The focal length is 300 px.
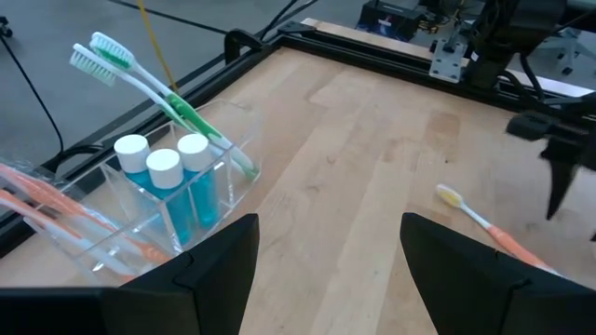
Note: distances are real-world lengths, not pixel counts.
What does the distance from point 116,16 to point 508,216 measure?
3351 millimetres

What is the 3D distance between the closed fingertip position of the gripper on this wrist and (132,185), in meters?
0.169

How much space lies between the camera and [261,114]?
0.419m

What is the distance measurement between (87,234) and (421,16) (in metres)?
3.365

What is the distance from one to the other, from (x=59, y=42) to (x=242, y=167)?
2812 mm

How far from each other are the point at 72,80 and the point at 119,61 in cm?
223.7

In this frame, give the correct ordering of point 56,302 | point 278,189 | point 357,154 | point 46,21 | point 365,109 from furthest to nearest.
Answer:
point 46,21 > point 365,109 > point 357,154 > point 278,189 > point 56,302

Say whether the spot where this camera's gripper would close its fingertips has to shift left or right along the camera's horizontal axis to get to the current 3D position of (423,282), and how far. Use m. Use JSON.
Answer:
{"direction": "right", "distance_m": 0.027}

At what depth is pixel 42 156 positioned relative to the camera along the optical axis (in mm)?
1439

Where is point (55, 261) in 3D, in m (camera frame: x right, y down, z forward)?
(-0.203, 0.075, 0.248)

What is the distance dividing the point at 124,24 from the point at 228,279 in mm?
3196

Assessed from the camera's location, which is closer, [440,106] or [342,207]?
[342,207]

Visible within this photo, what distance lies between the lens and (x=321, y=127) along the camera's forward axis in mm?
410

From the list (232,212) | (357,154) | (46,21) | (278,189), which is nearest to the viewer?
(232,212)

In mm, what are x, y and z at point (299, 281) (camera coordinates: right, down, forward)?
(-1, 94, 255)

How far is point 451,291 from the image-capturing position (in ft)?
0.250

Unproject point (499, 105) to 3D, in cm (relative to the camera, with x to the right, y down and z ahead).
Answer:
(32.4, -10.6, 48.6)

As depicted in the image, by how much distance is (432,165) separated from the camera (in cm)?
37.6

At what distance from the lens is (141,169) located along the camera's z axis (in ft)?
0.718

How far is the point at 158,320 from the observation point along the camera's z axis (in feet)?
0.153

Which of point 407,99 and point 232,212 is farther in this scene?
point 407,99

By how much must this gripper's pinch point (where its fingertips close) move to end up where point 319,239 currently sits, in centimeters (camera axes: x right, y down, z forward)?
(0.8, 4.6, 17.7)

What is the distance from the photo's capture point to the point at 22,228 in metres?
0.253

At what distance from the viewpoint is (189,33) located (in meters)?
2.558

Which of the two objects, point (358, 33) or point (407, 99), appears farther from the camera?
point (358, 33)

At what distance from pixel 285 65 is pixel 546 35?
385mm

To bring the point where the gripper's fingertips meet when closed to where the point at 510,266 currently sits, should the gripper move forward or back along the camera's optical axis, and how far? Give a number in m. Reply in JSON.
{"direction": "back", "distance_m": 0.044}
